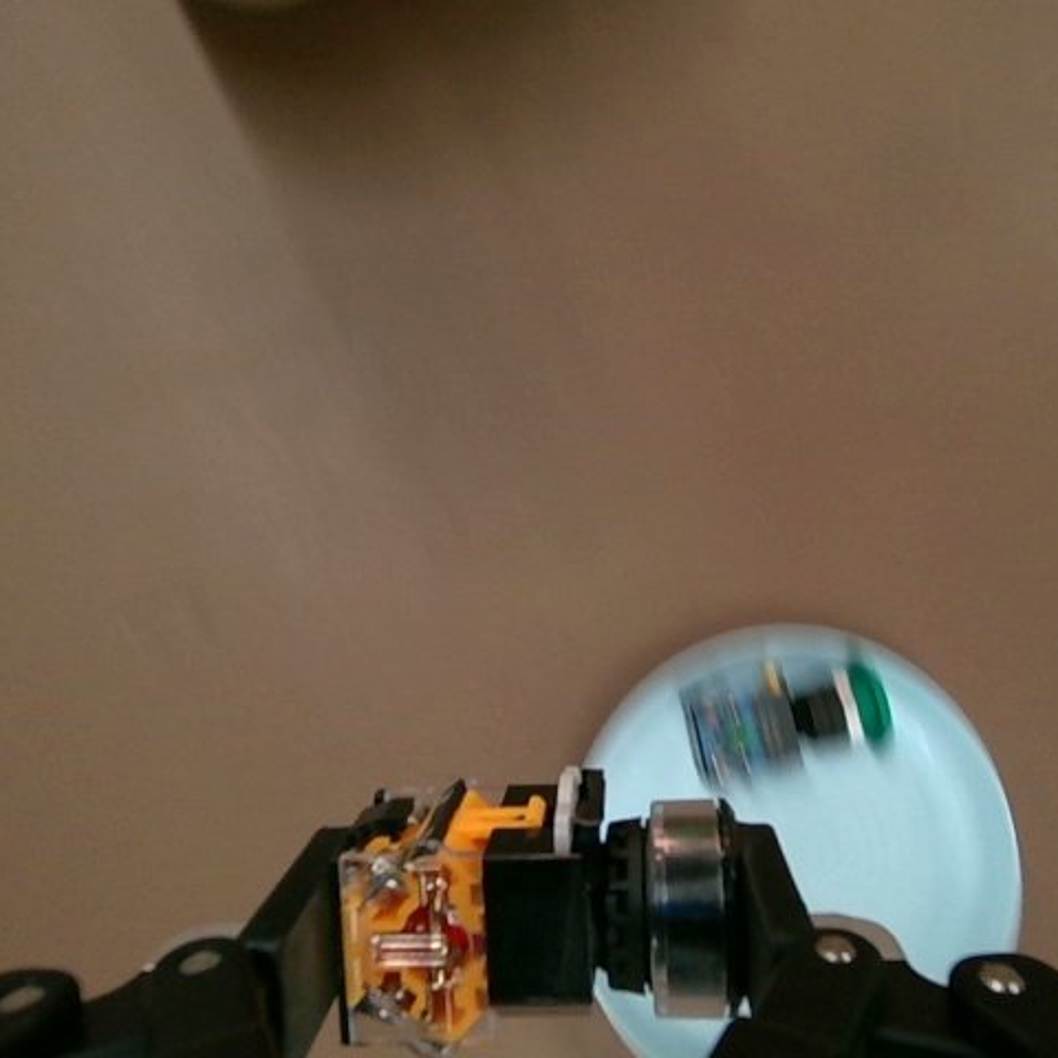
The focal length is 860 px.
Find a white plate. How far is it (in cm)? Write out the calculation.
Pixel: (893, 832)
Edge pixels: (644, 683), (1020, 869)
Apparent size = √((1020 - 644)² + (869 - 683)²) = 419 px
True size ≈ 16.9 cm
Depth = focal length · true size / apparent size = 860 · 16.9 / 419 = 34.7 cm
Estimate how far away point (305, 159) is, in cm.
38.6
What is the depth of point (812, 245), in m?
0.397
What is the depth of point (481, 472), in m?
0.369
